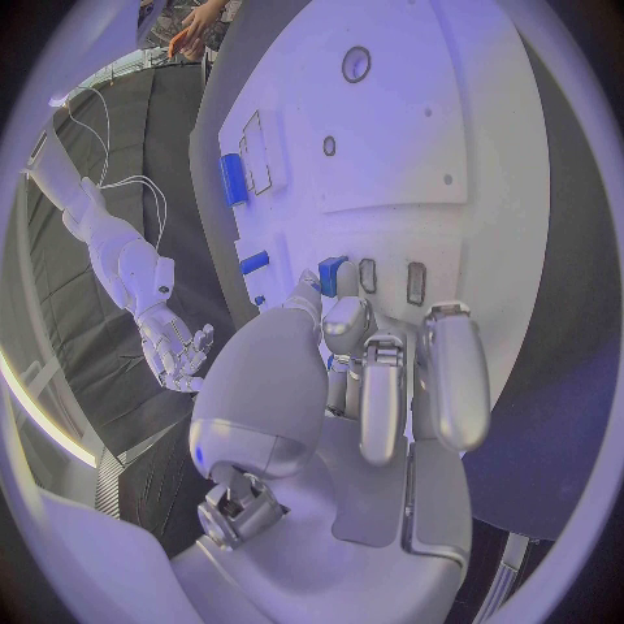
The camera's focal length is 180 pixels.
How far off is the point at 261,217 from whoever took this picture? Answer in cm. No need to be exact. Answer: I'd estimate 22cm.
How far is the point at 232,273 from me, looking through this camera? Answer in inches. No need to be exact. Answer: The point at 232,273 sits about 18in away.
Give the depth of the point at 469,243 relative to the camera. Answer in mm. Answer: That's 75mm.
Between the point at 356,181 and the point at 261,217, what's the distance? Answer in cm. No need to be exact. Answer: I get 16cm.
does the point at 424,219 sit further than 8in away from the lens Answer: No
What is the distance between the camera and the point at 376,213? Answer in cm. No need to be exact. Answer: Roughly 11cm.
